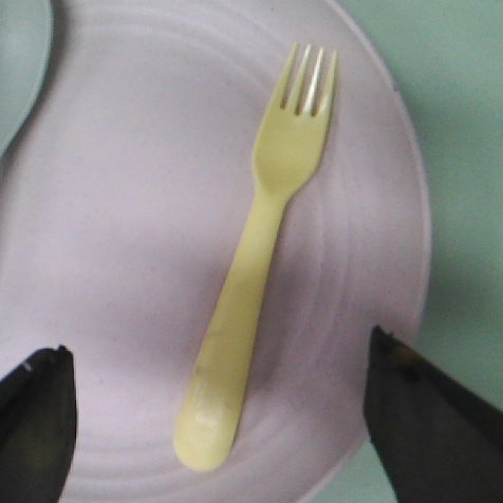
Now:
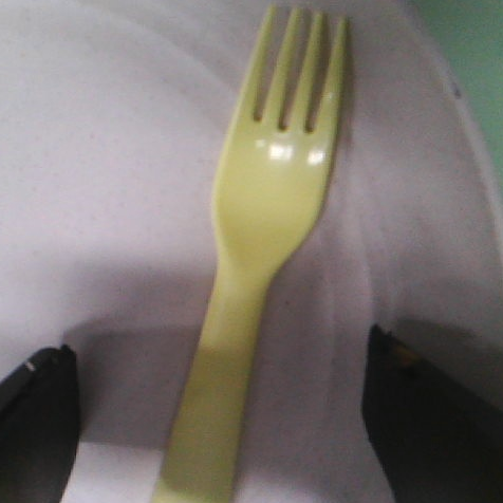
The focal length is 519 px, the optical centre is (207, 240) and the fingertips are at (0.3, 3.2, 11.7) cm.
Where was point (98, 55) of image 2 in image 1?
[190, 66]
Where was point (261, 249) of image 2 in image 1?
[282, 182]
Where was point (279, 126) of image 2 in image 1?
[295, 113]
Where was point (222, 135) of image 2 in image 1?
[260, 117]
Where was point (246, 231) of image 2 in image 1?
[273, 171]
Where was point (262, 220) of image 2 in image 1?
[284, 165]
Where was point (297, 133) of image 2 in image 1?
[306, 117]
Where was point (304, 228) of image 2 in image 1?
[309, 171]
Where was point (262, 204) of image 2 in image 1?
[284, 155]
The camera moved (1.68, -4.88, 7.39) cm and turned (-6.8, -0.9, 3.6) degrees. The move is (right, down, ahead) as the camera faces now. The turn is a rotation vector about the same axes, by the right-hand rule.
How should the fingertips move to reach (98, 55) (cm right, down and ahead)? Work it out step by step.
Match in image 1: (190, 66)
Lens distortion: small
Corrected for the turn = (190, 66) rotated by (6.8, 0.9, -3.6) degrees = (184, -4)
Parallax in x = 184 − 98 = 86 px
Pixels from centre = 184 − 207 = -23 px
Depth = (focal length × move right − pixels from centre × move ahead) / parallax = (519 × 1.68 − (-23) × 7.39) / 86 = (871.92 − (-169.97)) / 86 = 1041.89 / 86 = 12.1 cm
Right of the camera = (x − centre x) × depth / focal length = (98 − 207) × 12.1 / 519 = -2.5 cm
Down from the camera = (y − centre y) × depth / focal length = (55 − 240) × 12.1 / 519 = -4.3 cm
From the fingertips = (right, down, depth) − fingertips = (-2.5, -4.3, 12.1) − (0.3, 3.2, 11.7) = (-2.8, -7.5, 0.4) cm
Between the fingers? no
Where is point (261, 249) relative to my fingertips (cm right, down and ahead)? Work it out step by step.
Match in image 1: (282, 182)
Lens distortion: small
Corrected for the turn = (282, 182) rotated by (6.8, 0.9, -3.6) degrees = (286, 113)
Parallax in y = 113 − 249 = -136 px
Pixels from centre = 113 − 240 = -127 px
Depth = (focal length × move down − pixels from centre × move ahead) / parallax = (519 × (-4.88) − (-127) × 7.39) / (-136) = (-2532.72 − (-938.53)) / (-136) = -1594.19 / (-136) = 11.7 cm
Right of the camera = (x − centre x) × depth / focal length = (261 − 207) × 11.7 / 519 = 1.2 cm
Down from the camera = (y − centre y) × depth / focal length = (249 − 240) × 11.7 / 519 = 0.2 cm
From the fingertips = (right, down, depth) − fingertips = (1.2, 0.2, 11.7) − (0.3, 3.2, 11.7) = (0.9, -3.0, 0.0) cm
Between the fingers? no
